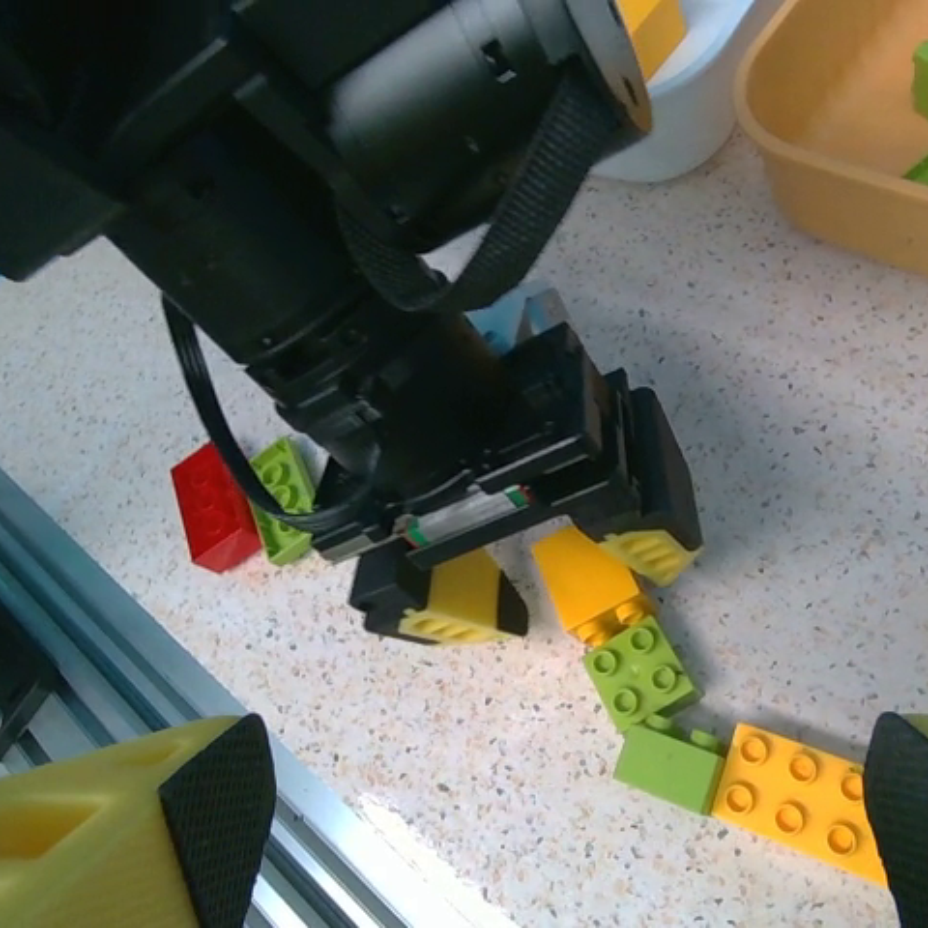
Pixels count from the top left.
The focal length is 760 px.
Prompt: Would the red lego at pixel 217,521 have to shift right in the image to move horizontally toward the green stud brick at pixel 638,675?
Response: Yes

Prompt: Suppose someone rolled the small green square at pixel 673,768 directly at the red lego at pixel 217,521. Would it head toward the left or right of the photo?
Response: Left

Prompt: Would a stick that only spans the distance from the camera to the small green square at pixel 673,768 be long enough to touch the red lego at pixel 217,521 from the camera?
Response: No

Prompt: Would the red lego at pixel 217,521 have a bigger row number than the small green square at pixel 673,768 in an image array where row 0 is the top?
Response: No

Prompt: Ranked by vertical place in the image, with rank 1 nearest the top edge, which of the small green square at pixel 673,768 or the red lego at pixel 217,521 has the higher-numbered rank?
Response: The small green square

